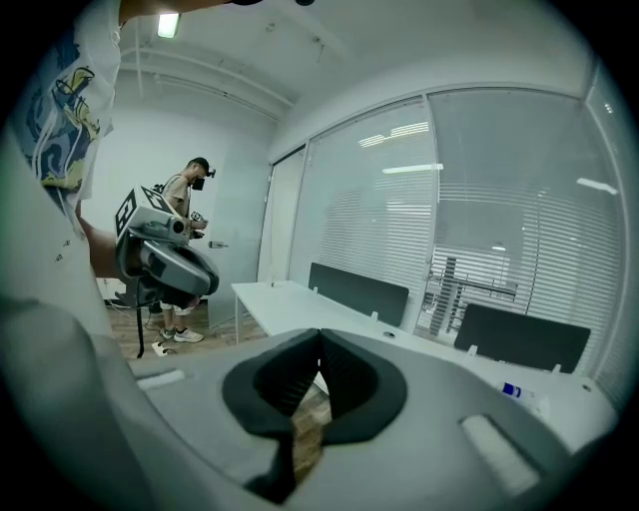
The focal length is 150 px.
**Question:** the depth at the point at (331, 284), in centimetres?
**Answer:** 111 centimeters

**Question:** Compare the depth of the point at (310, 289) and the point at (372, 304); which is closer to the camera?
**Answer:** the point at (372, 304)

**Question:** Which is farther out, the point at (349, 255) or the point at (292, 262)?
**Answer:** the point at (292, 262)

**Question:** Measure the point at (292, 262) to the point at (310, 289), straight line. Answer in centimetres.
**Answer:** 39 centimeters

**Question:** If I'm looking through this camera, how far away is the point at (265, 155), in centimetres?
**Answer:** 222 centimeters

**Question:** Please give distance of the point at (331, 284) from the point at (372, 304). Answer in centimetres.
**Answer:** 35 centimeters

**Question:** Tell me the distance from the camera to the point at (453, 310). Answer in centimetres.
**Answer:** 57 centimeters

